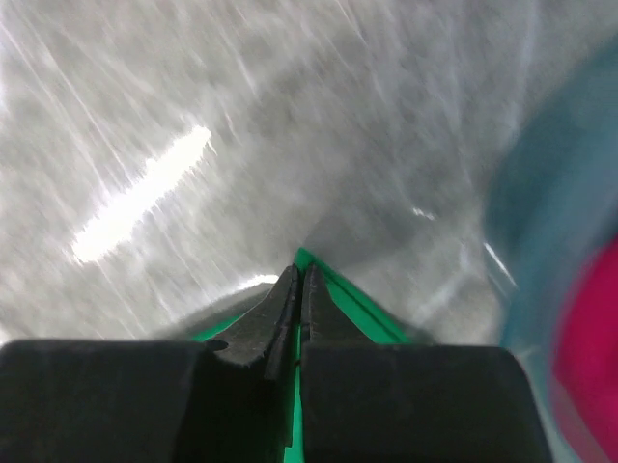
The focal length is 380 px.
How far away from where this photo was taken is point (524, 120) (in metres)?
0.133

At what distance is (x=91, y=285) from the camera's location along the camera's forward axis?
0.151 metres

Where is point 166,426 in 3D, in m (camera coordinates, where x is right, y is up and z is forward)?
(-0.012, -0.016, 0.030)

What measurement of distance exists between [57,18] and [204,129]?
53 mm

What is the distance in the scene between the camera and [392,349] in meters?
0.034

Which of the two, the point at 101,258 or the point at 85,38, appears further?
the point at 101,258

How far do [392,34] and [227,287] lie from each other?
0.111m

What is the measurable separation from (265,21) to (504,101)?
0.278ft

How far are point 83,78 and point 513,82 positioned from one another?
0.143 m

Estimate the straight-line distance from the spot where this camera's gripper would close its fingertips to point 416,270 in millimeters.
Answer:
46

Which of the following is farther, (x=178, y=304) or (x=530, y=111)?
(x=178, y=304)

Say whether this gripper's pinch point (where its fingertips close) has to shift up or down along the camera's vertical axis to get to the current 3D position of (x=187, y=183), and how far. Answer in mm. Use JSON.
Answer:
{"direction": "up", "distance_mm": 35}

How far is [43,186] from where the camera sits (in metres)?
0.135

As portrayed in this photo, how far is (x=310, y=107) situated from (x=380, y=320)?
0.091 meters

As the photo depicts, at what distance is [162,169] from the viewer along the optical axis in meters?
0.135

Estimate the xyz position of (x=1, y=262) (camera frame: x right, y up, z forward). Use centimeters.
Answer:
(-12.3, -1.3, 14.6)

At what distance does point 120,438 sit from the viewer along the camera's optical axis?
1.14 inches

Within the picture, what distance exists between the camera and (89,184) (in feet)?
0.445

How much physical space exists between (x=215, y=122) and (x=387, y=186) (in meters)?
0.065

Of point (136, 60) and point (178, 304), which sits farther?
point (178, 304)

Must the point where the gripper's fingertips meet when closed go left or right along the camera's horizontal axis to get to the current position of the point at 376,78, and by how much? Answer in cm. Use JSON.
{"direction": "right", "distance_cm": 2.5}

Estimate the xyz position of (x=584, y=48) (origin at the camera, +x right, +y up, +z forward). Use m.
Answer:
(0.089, 0.060, 0.125)

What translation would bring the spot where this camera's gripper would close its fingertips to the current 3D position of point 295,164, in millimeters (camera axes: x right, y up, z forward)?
(-2, 42, -13)

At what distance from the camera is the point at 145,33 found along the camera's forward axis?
11.8 centimetres

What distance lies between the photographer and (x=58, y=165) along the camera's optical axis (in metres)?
0.133
